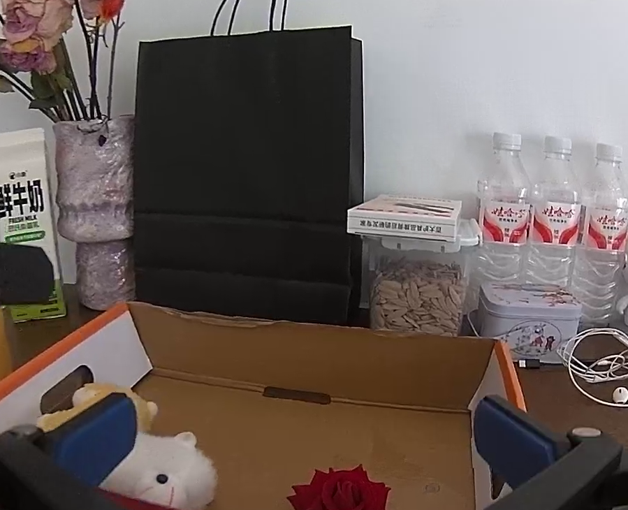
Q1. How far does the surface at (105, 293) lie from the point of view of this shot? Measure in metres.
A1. About 0.612 metres.

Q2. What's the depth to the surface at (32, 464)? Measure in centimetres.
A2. The depth is 7.2 centimetres.

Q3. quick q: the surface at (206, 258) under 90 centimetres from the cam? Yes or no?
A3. yes

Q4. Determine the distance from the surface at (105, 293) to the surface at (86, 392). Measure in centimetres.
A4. Best guess: 30.8 centimetres.

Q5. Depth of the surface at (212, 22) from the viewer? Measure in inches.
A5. Approximately 23.7 inches.

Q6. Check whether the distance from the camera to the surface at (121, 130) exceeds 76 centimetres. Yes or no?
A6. no

